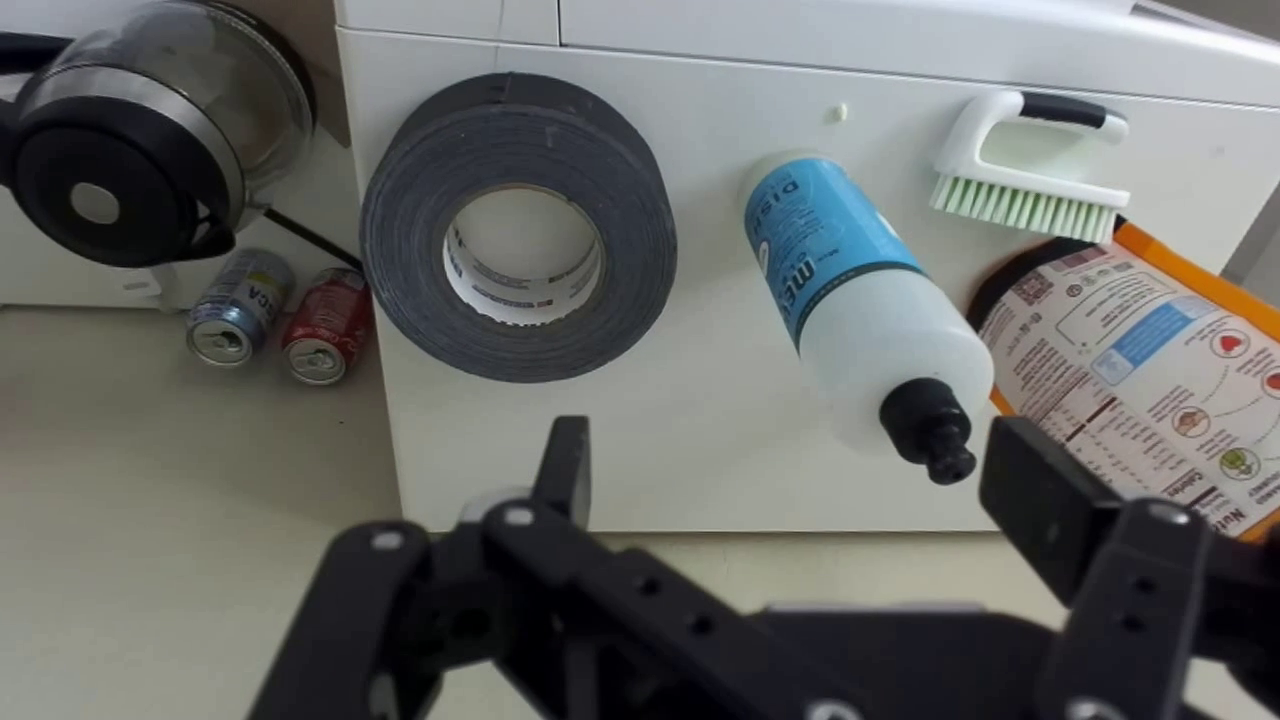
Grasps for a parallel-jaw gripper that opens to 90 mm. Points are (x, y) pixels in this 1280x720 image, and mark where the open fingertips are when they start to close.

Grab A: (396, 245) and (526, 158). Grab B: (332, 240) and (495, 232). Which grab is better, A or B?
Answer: B

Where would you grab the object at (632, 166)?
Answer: [[349, 213], [477, 226]]

